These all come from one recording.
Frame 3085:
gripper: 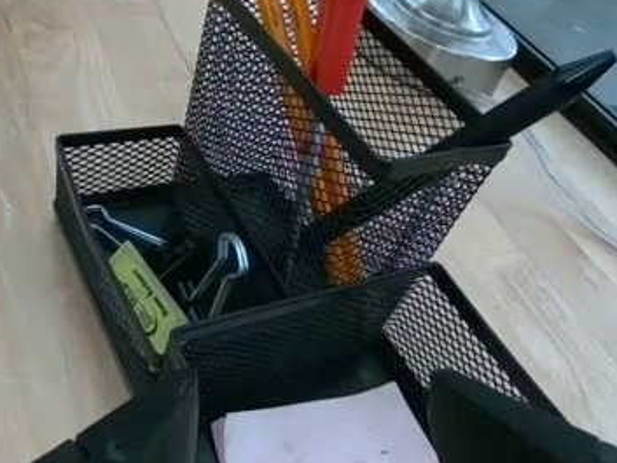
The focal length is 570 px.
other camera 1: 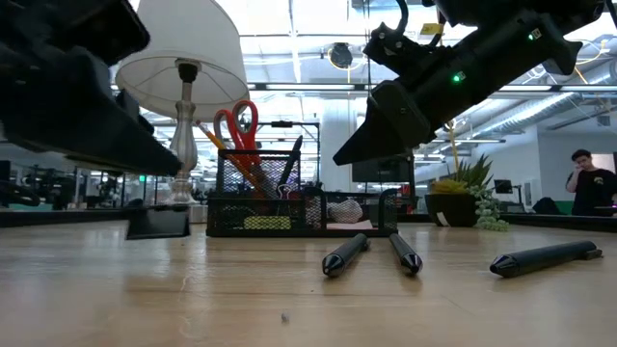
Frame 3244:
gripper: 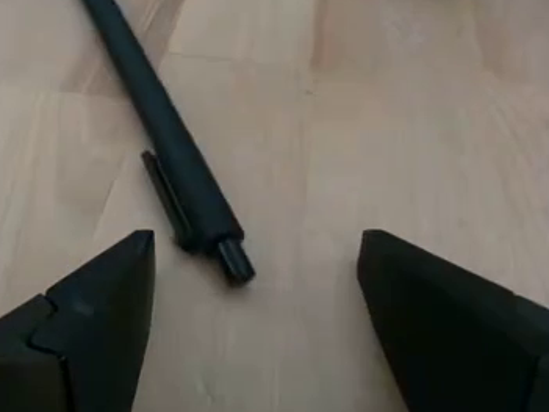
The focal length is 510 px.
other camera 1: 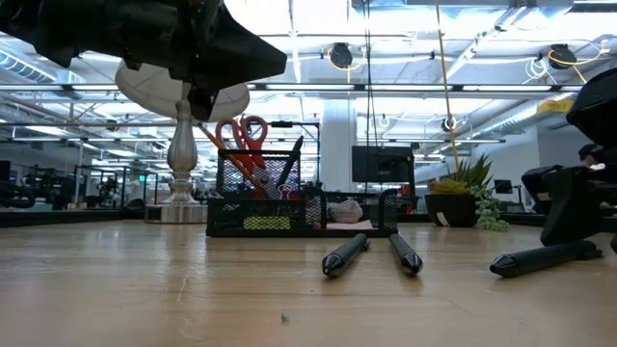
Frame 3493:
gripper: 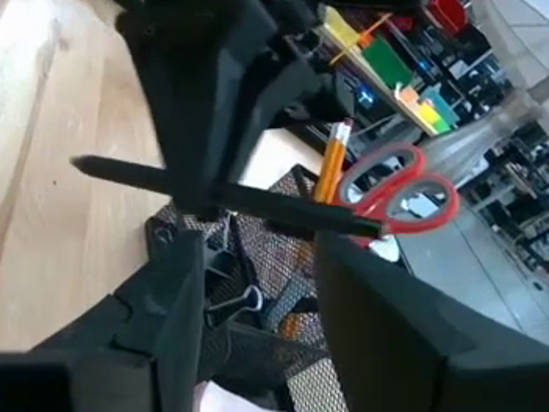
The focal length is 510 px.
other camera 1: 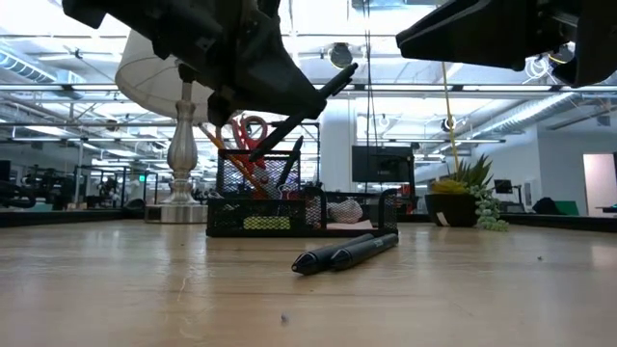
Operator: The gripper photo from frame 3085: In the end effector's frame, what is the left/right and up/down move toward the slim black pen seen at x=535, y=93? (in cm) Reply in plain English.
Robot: You'd go 5.9 cm right and 5.3 cm up.
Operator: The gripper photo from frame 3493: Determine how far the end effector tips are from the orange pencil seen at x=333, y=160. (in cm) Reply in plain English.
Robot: approx 25.0 cm
